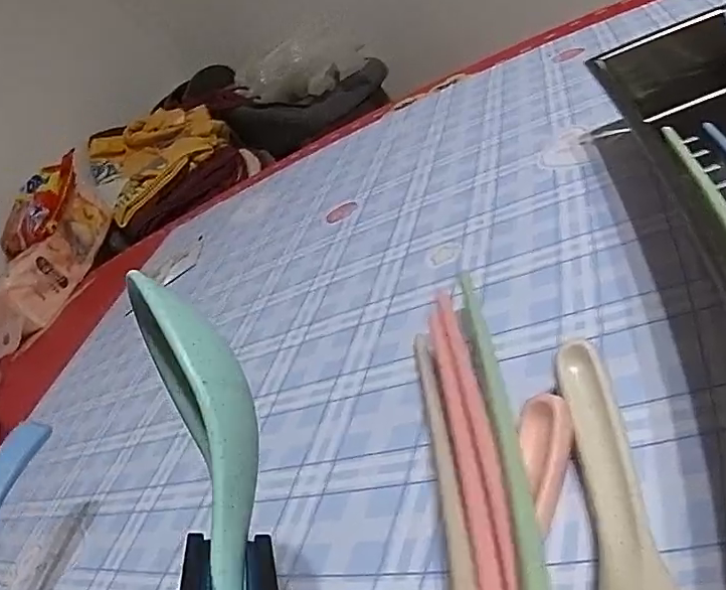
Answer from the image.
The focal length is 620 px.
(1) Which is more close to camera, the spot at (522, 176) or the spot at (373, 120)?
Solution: The spot at (522, 176)
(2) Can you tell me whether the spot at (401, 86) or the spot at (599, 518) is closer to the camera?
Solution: The spot at (599, 518)
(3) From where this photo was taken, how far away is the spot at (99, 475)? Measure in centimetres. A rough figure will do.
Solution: ~33 centimeters
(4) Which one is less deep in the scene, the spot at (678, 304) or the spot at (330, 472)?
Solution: The spot at (678, 304)
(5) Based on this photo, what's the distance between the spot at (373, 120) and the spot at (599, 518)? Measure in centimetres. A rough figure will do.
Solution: ~51 centimeters
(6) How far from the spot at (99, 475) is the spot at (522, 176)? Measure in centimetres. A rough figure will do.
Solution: ~29 centimeters
